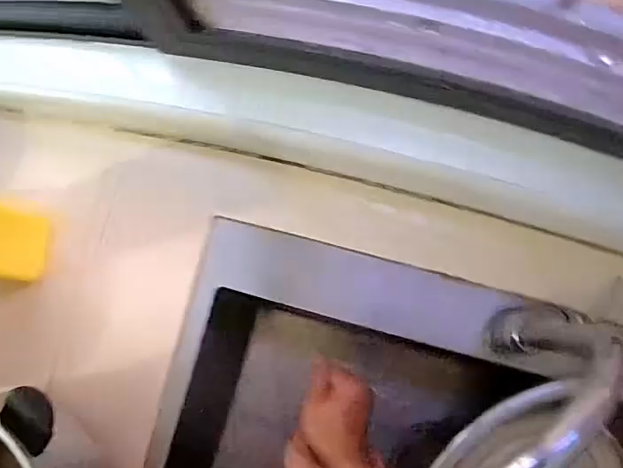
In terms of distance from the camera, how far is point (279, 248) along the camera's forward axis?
58.4cm

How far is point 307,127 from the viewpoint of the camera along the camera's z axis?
513 mm

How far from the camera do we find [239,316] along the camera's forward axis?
752 millimetres

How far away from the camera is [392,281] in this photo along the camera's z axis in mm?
577

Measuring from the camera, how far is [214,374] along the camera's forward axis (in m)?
0.755

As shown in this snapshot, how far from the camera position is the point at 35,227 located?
54.1 cm

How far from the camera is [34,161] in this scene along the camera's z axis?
24.46 inches

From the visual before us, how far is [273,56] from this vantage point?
0.476m
